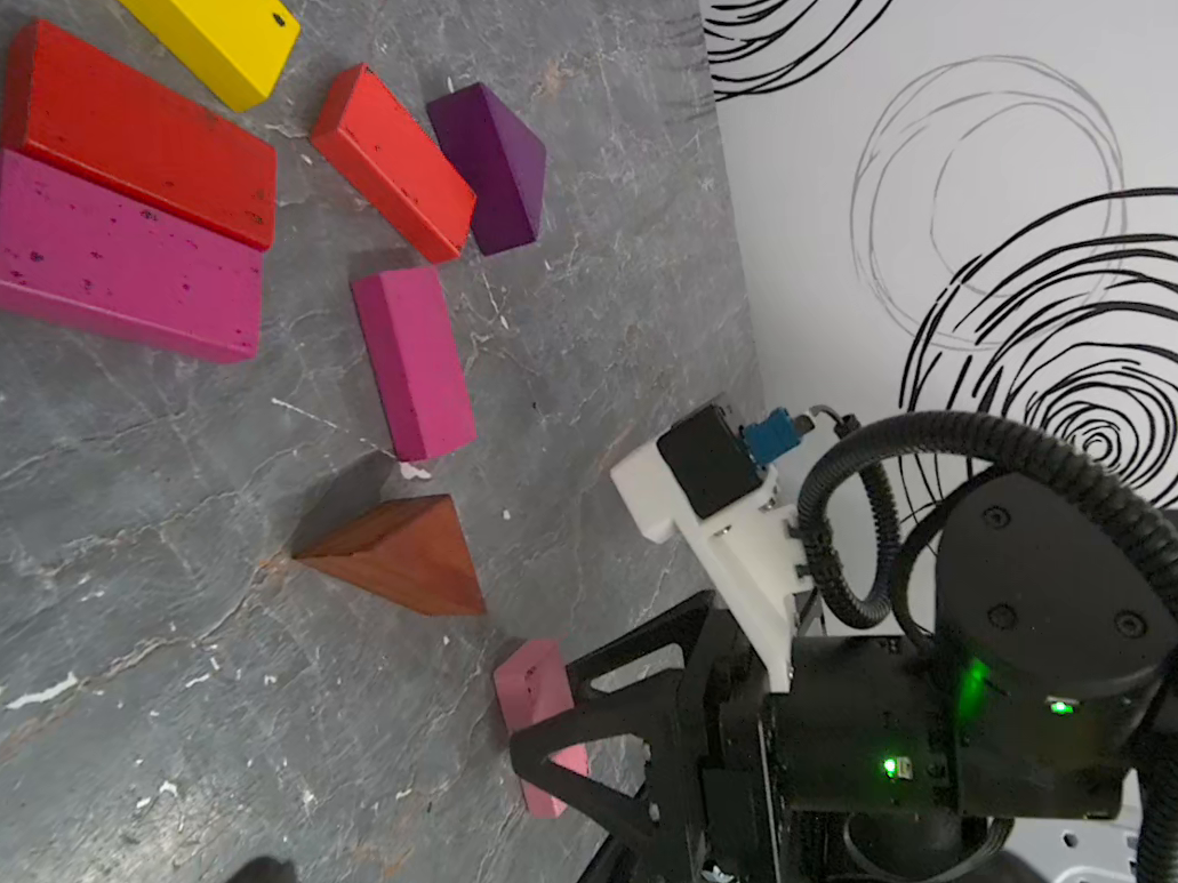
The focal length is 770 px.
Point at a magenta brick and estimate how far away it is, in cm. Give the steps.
Position in the image: (74, 256)
Opposite edges: (99, 332), (132, 201)
Size in the image = √((132 − 99)² + (332 − 201)²) = 135 px
True size ≈ 3.0 cm
Depth = focal length × true size ÷ size in the image = 770 × 3.0 ÷ 135 = 17.1 cm
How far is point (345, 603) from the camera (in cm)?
24.2
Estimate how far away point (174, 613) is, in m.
0.195
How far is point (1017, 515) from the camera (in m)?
0.199
